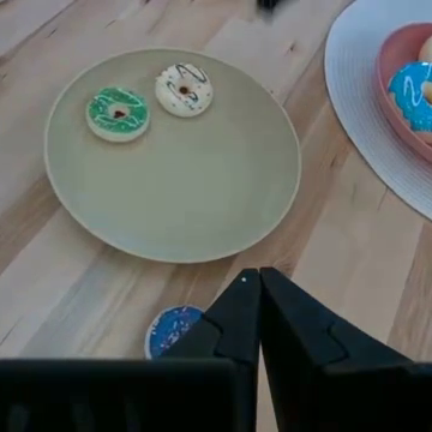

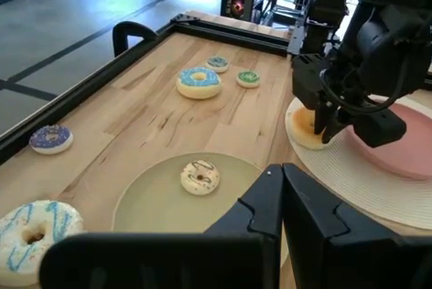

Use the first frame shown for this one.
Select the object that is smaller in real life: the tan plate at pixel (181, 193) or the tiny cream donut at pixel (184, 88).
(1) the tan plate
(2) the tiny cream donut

2

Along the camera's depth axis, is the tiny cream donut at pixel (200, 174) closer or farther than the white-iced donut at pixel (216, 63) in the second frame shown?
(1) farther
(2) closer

2

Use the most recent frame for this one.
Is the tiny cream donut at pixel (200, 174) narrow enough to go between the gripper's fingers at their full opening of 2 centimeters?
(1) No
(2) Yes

1

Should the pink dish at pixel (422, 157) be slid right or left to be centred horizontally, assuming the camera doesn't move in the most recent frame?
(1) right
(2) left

2

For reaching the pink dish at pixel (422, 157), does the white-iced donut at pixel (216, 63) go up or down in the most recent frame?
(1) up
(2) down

2

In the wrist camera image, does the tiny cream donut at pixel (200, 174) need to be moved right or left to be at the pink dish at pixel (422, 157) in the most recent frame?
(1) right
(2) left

1

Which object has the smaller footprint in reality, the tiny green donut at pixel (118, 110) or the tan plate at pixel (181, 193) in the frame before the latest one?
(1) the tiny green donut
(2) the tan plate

1

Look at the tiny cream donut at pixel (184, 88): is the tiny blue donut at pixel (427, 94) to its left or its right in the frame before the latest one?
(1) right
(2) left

1

